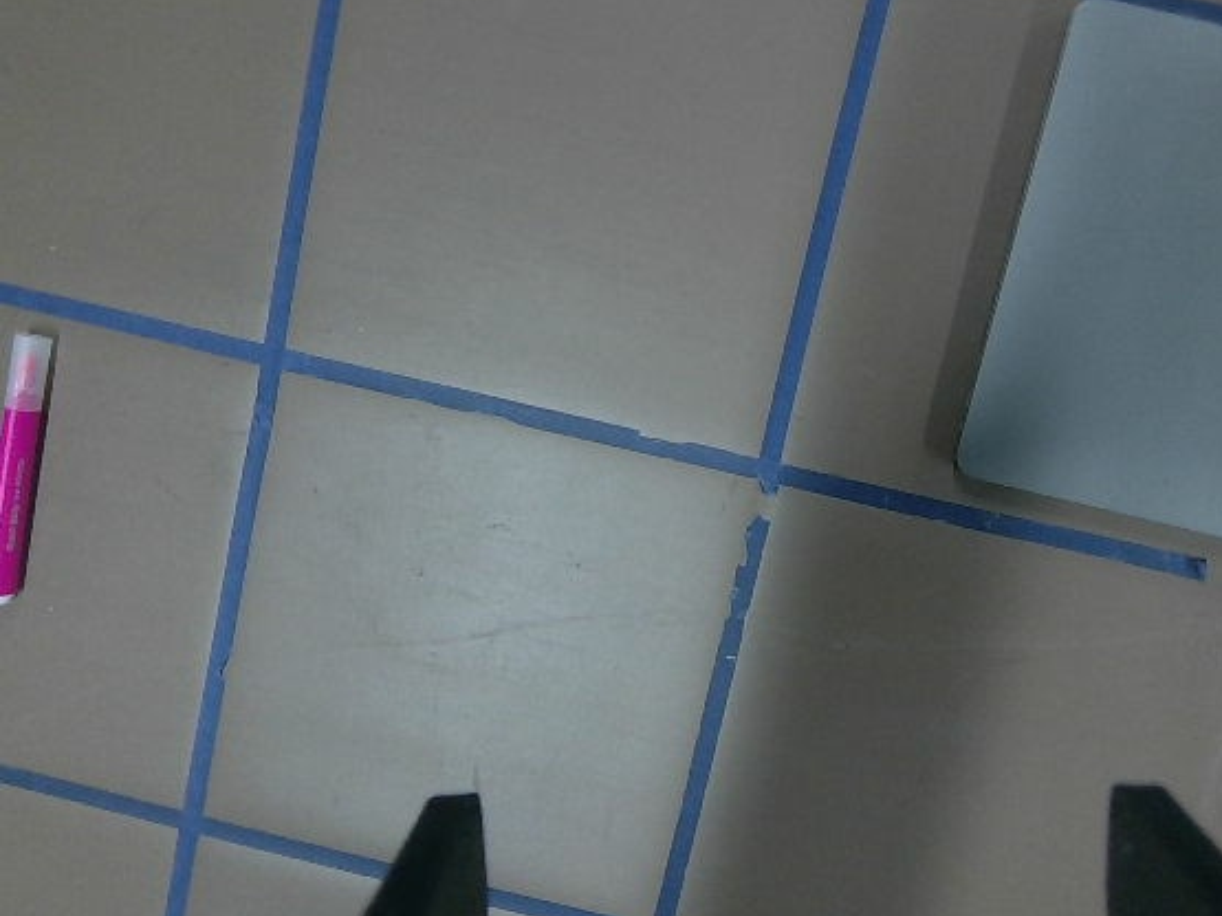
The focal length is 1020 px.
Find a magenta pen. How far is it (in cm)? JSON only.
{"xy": [23, 430], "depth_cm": 48.8}
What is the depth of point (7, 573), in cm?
49.7
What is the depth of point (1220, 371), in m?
0.457
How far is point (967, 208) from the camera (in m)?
0.462
